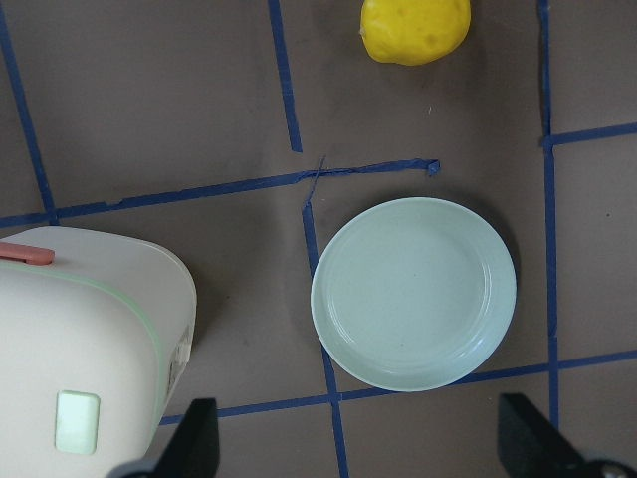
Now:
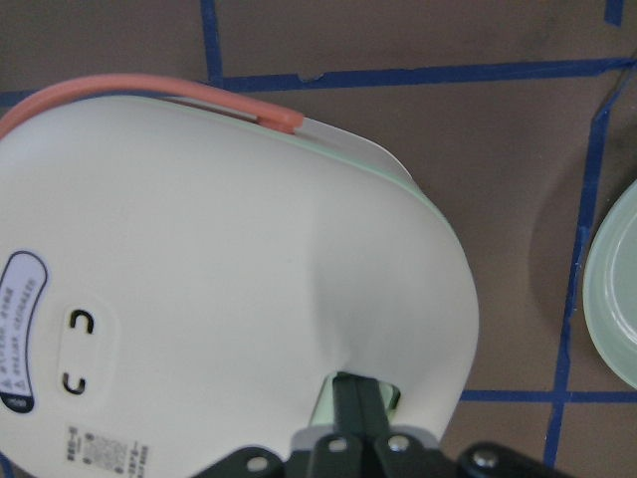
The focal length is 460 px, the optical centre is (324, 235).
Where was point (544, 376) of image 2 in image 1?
[318, 384]
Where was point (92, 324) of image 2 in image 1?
out of view
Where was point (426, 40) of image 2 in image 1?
[184, 173]
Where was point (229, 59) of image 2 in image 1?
[57, 197]
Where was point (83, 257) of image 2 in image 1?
out of view
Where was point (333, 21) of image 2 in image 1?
[122, 167]
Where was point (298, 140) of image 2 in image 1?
[44, 270]
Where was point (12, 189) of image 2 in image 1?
out of view
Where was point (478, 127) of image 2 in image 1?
[230, 222]
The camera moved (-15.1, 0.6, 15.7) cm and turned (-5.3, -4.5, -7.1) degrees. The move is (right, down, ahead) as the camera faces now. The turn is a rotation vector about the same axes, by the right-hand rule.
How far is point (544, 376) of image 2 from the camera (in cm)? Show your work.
Match in image 1: (318, 384)
Lens distortion: small
With the camera's turn undone = (318, 384) rotated by (5.3, 4.5, 7.1) degrees = (338, 339)
Disparity in x = 338 - 544 = -206 px
Pixels from centre = 338 - 324 = 14 px
Depth = (focal length · move right - pixels from centre · move ahead) / disparity = (460 · (-15.1) - 14 · 15.7) / (-206) = (-6946 - 219.8) / (-206) = -7165.8 / (-206) = 34.8 cm
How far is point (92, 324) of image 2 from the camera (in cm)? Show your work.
Match in image 1: out of view, so can't triangulate
Depth by eye ≈ 15.7 cm
